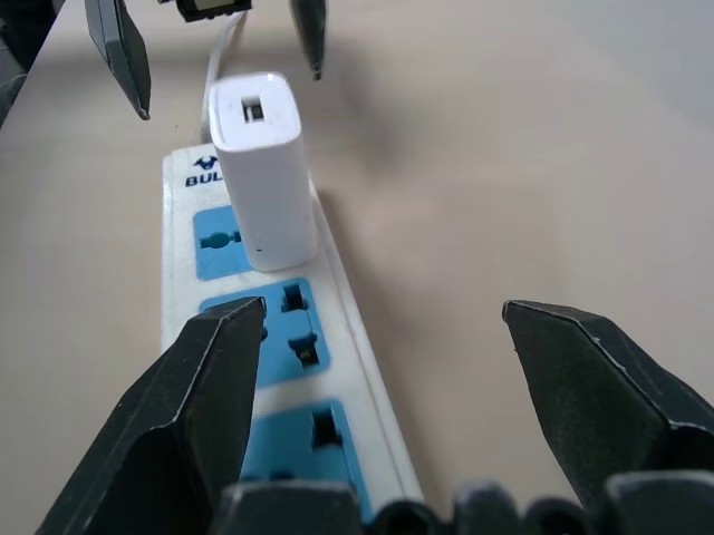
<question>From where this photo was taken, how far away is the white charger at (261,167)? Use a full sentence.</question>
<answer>The white charger at (261,167) lies at roughly 0.119 m from the camera.</answer>
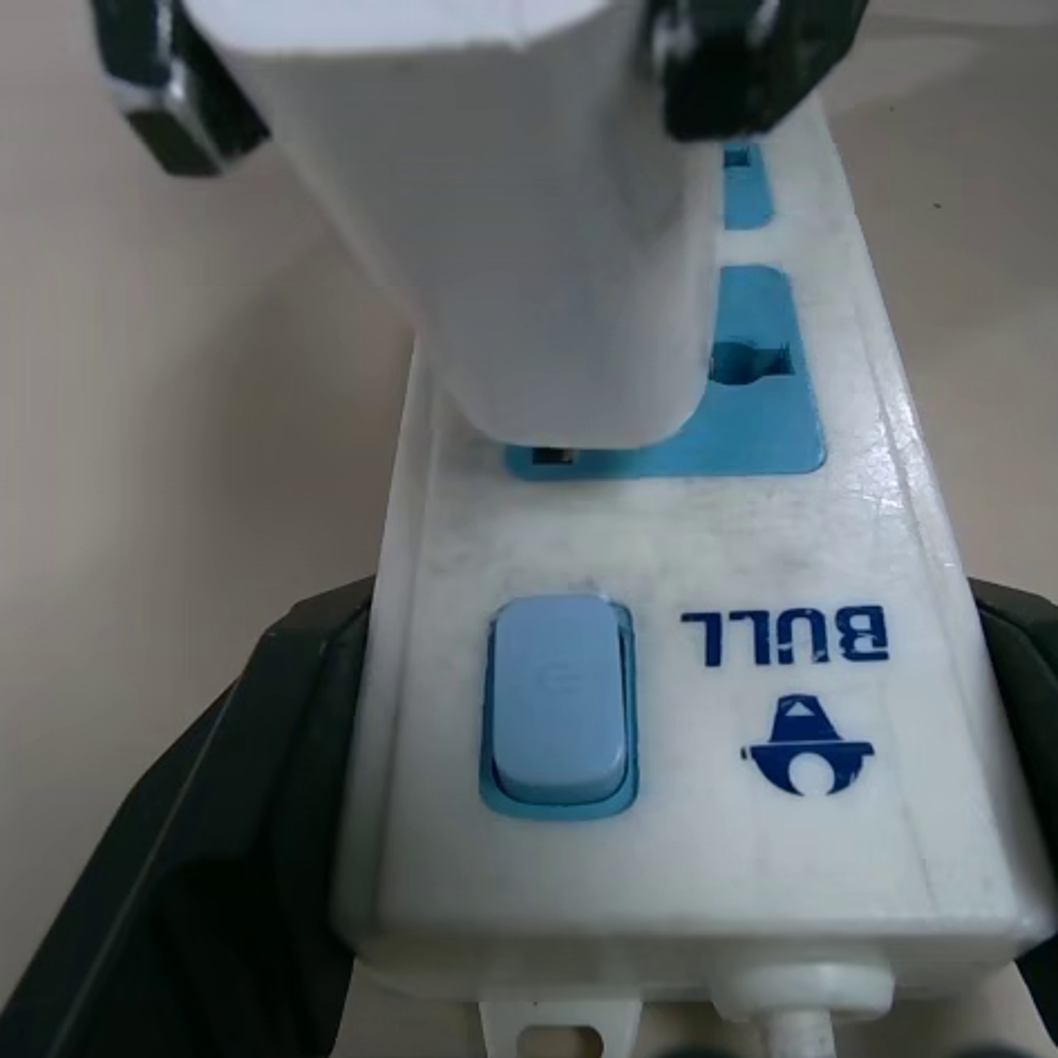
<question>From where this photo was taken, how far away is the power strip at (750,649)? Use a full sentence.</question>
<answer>The power strip at (750,649) lies at roughly 0.079 m from the camera.</answer>
